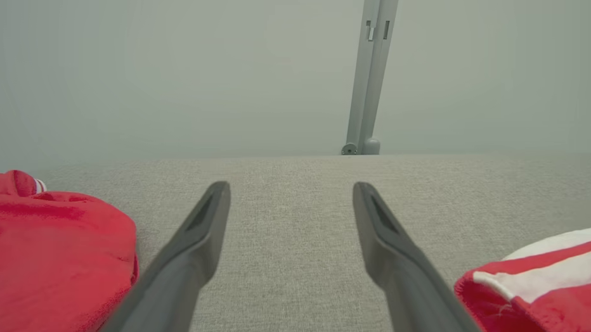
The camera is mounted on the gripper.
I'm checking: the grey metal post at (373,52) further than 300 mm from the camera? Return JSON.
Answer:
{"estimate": true}
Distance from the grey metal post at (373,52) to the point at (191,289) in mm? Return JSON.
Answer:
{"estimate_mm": 663}
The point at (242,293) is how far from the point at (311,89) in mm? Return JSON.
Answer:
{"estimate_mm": 520}
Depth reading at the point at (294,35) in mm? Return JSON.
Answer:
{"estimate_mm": 604}
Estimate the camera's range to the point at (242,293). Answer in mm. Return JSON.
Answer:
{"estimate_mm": 210}
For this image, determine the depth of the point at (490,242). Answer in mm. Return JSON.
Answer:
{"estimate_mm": 264}
